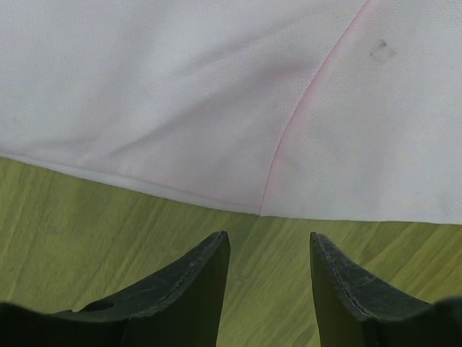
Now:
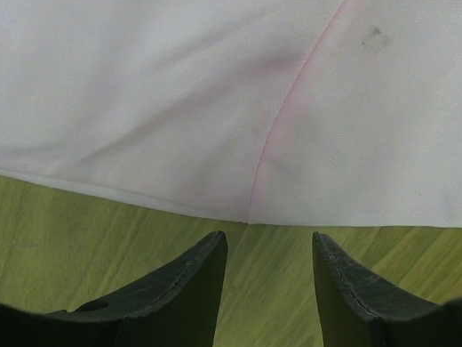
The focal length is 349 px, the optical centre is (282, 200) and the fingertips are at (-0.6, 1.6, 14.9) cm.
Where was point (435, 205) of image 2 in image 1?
[431, 203]
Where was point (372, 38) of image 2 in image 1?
[380, 50]
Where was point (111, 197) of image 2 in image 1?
[133, 188]
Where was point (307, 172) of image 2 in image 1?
[316, 169]
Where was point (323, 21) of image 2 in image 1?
[337, 34]
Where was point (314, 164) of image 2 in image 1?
[322, 162]
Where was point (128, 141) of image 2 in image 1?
[153, 137]
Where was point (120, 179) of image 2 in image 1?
[143, 171]
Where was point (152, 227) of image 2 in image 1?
[169, 217]
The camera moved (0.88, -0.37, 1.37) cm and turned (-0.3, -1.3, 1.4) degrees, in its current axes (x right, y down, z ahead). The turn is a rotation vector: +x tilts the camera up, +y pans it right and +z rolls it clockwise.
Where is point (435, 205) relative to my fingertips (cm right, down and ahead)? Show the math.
Same point in image 1: (431, 203)
Lens distortion: small
With the camera's turn undone = (431, 203) rotated by (0.3, 1.3, -1.4) degrees = (440, 197)
Parallax in y = 197 - 205 = -8 px, too small to triangulate
Estimated depth ≈ 16.9 cm
Right of the camera = (x - centre x) · depth / focal length = (435 - 282) · 16.9 / 349 = 7.4 cm
Down from the camera = (y - centre y) · depth / focal length = (205 - 200) · 16.9 / 349 = 0.2 cm
From the fingertips = (right, down, depth) - fingertips = (7.4, 0.2, 16.9) - (-0.6, 1.6, 14.9) = (8.0, -1.4, 2.0) cm
Between the fingers? no
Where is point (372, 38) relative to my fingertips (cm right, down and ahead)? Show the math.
Same point in image 1: (380, 50)
Lens distortion: small
With the camera's turn undone = (380, 50) rotated by (0.3, 1.3, -1.4) degrees = (385, 44)
Parallax in x = 385 - 372 = 13 px
Pixels from centre = 385 - 282 = 103 px
Depth = (focal length · move right - pixels from centre · move ahead) / parallax = (349 · 0.88 - 103 · 1.37) / 13 = (307.12 - 141.11) / 13 = 166.01 / 13 = 12.8 cm
Right of the camera = (x - centre x) · depth / focal length = (372 - 282) · 12.8 / 349 = 3.3 cm
Down from the camera = (y - centre y) · depth / focal length = (38 - 200) · 12.8 / 349 = -5.9 cm
From the fingertips = (right, down, depth) - fingertips = (3.3, -5.9, 12.8) - (-0.6, 1.6, 14.9) = (3.9, -7.5, -2.1) cm
Between the fingers? no
